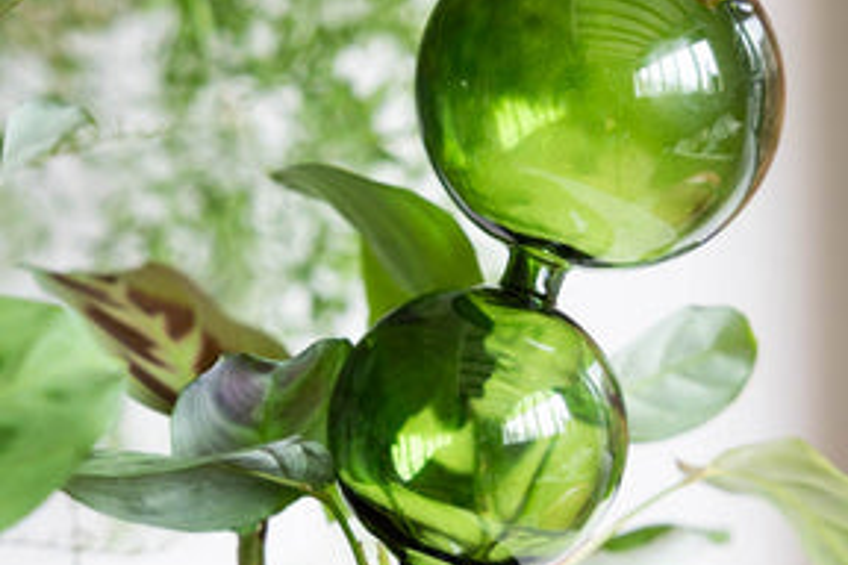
<question>Report the depth value at the variegated leaf at pixel 157,325. Use centimetres. Tell me briefly.</question>
<answer>Around 58.1 cm.</answer>
<question>I need the actual distance from the green glass watering globe at pixel 502,375 to the green leaf at pixel 204,487, not the on-screen one. Use centimetres. Tell me briefly.</question>
<answer>The distance is about 7.0 cm.</answer>
<question>Estimate how far from the lens the green leaf at pixel 204,487 is. Use centimetres. Tell me briefly.</question>
<answer>Roughly 48.6 cm from the viewpoint.</answer>
